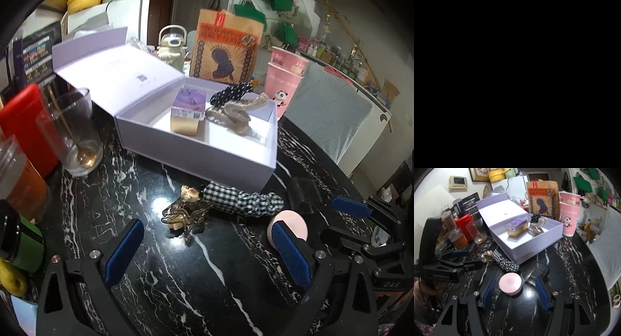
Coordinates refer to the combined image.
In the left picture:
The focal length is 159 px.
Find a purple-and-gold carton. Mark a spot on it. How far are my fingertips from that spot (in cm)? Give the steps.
Where the fingertips would meet: at (205, 216), depth ≈ 13.1 cm
Purple-and-gold carton: at (189, 111), depth ≈ 21.7 cm
Ahead = object depth - fingertip depth = 21.7 - 13.1 = 8.6 cm
Right of the fingertips ≈ -2.5 cm
Down from the fingertips ≈ -12.7 cm
Distance = sqrt(ahead^2 + right^2 + down^2) = sqrt(8.6^2 + (-2.5)^2 + (-12.7)^2) = 15.5 cm
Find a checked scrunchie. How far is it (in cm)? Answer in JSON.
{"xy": [240, 201], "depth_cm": 16.0}
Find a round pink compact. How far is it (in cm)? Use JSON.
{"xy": [295, 225], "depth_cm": 15.8}
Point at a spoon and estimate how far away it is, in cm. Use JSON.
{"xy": [86, 159], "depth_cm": 17.5}
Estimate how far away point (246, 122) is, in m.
0.272
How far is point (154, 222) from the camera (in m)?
0.166
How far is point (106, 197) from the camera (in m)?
0.174
